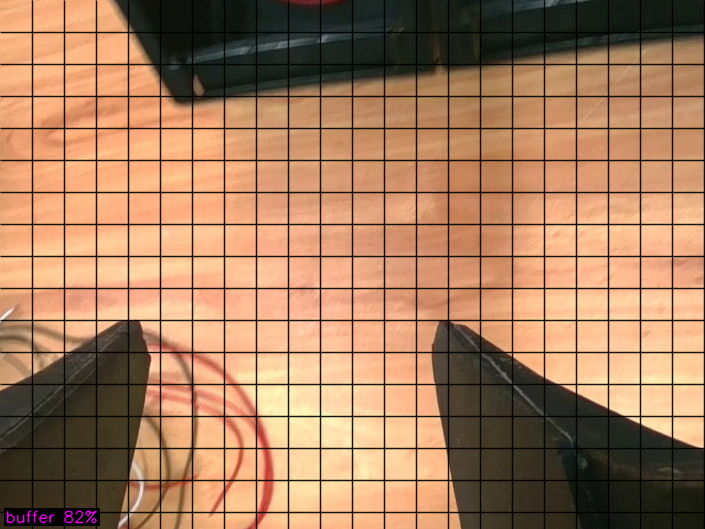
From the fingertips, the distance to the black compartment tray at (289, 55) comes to 16.3 cm.
